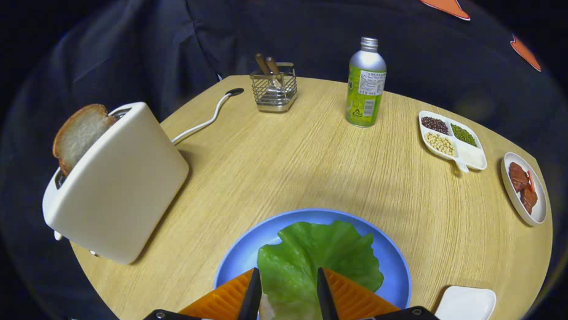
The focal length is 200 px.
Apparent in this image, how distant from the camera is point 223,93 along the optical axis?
0.594 meters

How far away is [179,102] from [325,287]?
103.1cm

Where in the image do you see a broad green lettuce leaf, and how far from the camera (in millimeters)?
(315, 255), 182 millimeters

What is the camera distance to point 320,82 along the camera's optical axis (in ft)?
1.802

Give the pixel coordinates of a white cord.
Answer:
(206, 123)

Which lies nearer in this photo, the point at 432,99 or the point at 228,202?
the point at 228,202

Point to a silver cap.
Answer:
(369, 44)

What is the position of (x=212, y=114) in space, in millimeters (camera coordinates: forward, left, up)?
(494, 184, 139)

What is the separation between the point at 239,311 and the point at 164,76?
1024 mm

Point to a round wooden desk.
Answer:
(321, 162)

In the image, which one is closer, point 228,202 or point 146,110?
point 146,110

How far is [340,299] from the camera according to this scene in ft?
0.263

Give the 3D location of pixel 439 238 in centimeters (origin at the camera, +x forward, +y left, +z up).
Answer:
(18.9, -20.7, -11.0)

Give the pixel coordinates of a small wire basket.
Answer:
[273,92]

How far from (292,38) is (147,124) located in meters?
0.631

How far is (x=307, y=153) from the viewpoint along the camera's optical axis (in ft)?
1.104

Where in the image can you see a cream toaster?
(121, 187)

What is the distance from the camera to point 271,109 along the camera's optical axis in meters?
0.433

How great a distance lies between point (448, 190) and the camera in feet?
0.785

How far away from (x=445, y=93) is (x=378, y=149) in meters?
0.395

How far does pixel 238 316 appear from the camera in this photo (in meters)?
0.065

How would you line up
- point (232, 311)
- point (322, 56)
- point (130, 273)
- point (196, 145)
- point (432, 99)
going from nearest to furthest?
point (232, 311) → point (130, 273) → point (196, 145) → point (432, 99) → point (322, 56)

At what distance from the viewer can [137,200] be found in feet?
0.707
